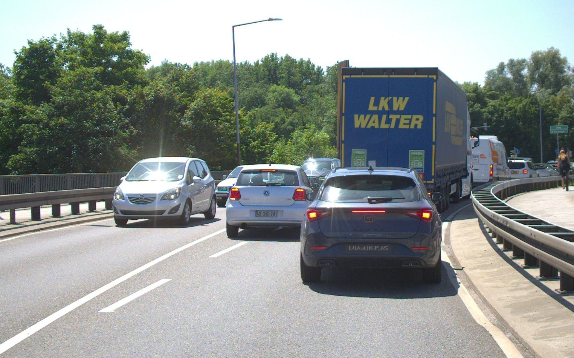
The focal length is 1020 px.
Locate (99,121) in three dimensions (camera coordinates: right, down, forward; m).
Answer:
(-8.80, -2.56, 48.58)

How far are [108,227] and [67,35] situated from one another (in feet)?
107

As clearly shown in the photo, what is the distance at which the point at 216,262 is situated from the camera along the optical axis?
50.8 ft

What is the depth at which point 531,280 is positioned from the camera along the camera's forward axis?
12265 mm

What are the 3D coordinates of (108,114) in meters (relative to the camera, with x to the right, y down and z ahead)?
(-8.77, -2.99, 50.72)

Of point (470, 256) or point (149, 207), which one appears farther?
point (149, 207)

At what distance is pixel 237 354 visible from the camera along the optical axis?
8155mm

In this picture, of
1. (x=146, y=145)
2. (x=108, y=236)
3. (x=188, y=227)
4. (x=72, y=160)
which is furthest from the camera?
(x=146, y=145)

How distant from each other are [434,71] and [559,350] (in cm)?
1950

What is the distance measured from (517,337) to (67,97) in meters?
42.6

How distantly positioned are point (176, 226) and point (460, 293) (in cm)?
1210

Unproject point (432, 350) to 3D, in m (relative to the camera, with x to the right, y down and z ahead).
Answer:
(1.21, 1.44, 8.45)

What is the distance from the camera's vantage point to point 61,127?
52017 millimetres

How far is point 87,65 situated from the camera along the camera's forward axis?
54096 mm

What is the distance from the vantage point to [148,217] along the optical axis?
2348cm

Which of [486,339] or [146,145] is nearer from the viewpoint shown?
[486,339]

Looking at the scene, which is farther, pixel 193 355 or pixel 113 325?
pixel 113 325

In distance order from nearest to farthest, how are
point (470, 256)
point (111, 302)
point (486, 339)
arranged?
point (486, 339), point (111, 302), point (470, 256)

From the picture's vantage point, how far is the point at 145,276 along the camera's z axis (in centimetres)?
1368

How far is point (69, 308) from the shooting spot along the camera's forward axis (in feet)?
35.4

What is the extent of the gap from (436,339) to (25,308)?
14.4 feet

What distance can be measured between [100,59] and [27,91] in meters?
4.14

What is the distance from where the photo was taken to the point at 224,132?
2073 inches
